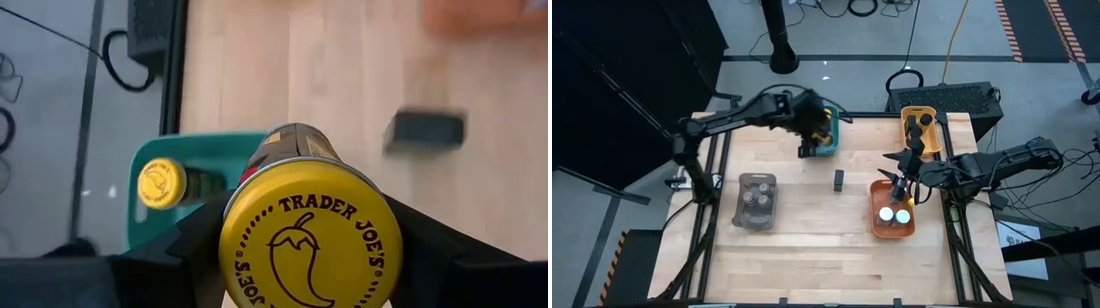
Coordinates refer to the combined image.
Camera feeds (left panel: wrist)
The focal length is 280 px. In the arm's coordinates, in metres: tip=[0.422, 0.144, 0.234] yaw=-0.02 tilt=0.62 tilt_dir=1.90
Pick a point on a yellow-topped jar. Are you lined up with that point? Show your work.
Yellow-topped jar: pixel (310, 244)
Going straight down, the gripper lands at: (301, 204)
Error right in the image ≈ 0.008 m
Error up in the image ≈ -0.012 m
Image right, in the arm's axes = (cos(yaw), sin(yaw)) = (cos(-0.02), sin(-0.02)) = (1.000, -0.020)
Image up, in the arm's axes = (-sin(yaw), cos(yaw)) = (0.020, 1.000)
Move = error right × image right + error up × image up = 0.008 × (1.000, -0.020) + (-0.012) × (0.020, 1.000) = (0.008, -0.012) m
Target = tip + move = (0.422, 0.144) + (0.008, -0.012) = (0.430, 0.132) m
Distance to move = √(0.008² + (-0.012)²) = 0.014 m
Lined up (within 0.02 m)? 0.014 < 0.02, so yes
